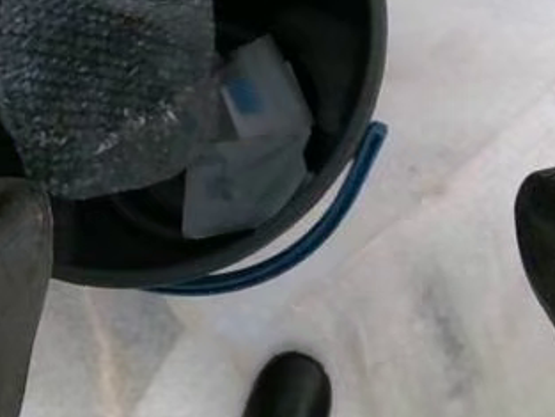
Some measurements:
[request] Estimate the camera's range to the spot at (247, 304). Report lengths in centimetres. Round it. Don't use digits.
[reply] sixty-four centimetres
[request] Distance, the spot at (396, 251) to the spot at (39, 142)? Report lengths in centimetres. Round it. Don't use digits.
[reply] thirty-three centimetres
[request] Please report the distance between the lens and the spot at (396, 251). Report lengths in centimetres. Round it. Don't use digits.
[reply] sixty-four centimetres
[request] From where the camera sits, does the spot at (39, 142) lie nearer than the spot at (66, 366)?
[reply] yes
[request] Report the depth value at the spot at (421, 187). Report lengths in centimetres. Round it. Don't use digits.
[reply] sixty-five centimetres
